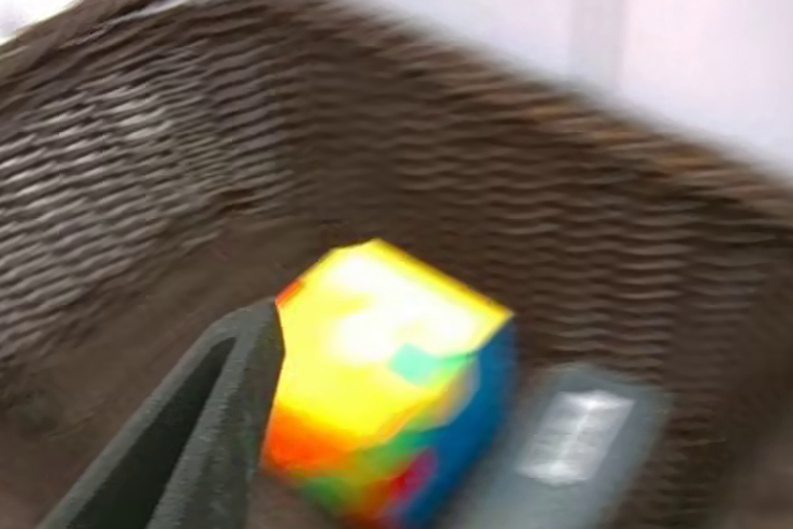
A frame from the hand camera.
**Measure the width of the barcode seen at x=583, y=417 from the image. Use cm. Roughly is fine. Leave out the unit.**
2

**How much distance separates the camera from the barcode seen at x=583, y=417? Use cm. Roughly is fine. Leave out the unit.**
28

